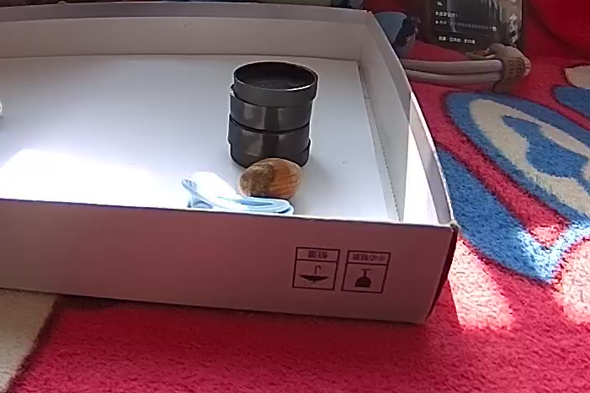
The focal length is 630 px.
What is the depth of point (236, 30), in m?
0.347
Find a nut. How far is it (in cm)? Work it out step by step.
Pixel: (271, 177)
Edge pixels: (241, 175), (300, 180)
Size in pixels = sqrt((300 - 241)**2 + (180 - 175)**2) = 59 px
Real size ~ 2.1 cm
Depth = focal length * real size / size in pixels = 630 * 2.1 / 59 = 22.4 cm
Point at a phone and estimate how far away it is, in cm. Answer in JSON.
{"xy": [476, 3], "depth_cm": 39.5}
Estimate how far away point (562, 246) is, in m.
0.212
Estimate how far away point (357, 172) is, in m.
0.249
